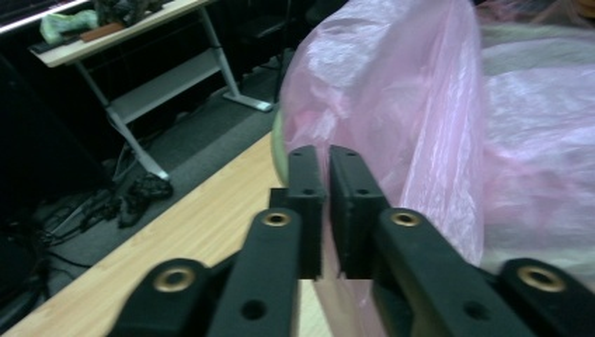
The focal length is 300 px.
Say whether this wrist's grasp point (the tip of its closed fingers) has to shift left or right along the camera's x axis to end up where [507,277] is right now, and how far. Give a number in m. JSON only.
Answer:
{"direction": "right", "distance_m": 0.029}

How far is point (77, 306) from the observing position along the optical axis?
366 millimetres

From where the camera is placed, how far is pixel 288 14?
1.89 m

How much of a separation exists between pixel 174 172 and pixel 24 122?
66.4cm

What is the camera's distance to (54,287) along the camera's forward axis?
4.137 ft

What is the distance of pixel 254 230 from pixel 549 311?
56mm

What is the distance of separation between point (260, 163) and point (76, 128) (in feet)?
5.13

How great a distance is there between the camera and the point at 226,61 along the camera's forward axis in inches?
82.58

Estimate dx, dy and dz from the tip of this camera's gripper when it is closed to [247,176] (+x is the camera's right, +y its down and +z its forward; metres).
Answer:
(-0.088, 0.007, 0.372)

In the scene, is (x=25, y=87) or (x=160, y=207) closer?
(x=25, y=87)

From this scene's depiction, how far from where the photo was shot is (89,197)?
1.67 meters

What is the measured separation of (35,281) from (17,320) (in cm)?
14.6

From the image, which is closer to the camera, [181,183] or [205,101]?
[181,183]

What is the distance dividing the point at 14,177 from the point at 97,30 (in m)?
0.86

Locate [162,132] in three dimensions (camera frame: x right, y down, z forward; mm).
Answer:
(-912, -240, 2063)

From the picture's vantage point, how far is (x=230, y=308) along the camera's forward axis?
0.05 m

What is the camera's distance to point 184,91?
208.0 cm

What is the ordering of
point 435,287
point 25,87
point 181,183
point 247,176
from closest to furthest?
point 435,287, point 247,176, point 25,87, point 181,183

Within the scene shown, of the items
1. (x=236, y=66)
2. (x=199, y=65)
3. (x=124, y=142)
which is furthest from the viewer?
(x=236, y=66)

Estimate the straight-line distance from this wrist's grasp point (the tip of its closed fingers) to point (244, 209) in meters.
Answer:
0.33

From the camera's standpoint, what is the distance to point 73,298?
377 millimetres

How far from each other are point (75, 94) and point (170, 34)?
0.63 meters

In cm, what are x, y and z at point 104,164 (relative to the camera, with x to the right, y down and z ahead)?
(-115.6, -1.7, 182.1)

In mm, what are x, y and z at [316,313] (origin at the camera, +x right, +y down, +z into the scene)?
(20, 142, 294)

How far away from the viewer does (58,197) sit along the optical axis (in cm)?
158.0

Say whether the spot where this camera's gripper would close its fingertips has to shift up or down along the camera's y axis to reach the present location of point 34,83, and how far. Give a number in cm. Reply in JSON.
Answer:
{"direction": "up", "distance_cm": 38.2}

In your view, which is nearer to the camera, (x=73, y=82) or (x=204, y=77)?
(x=73, y=82)
